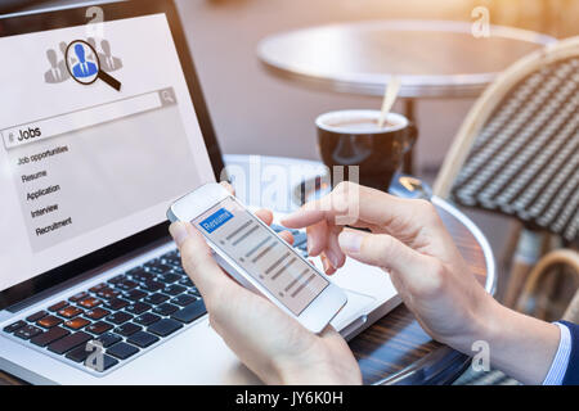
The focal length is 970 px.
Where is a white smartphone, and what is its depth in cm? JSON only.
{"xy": [260, 256], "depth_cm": 57.0}
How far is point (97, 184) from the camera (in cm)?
67.4
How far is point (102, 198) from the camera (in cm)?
67.7
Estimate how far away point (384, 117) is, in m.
0.80
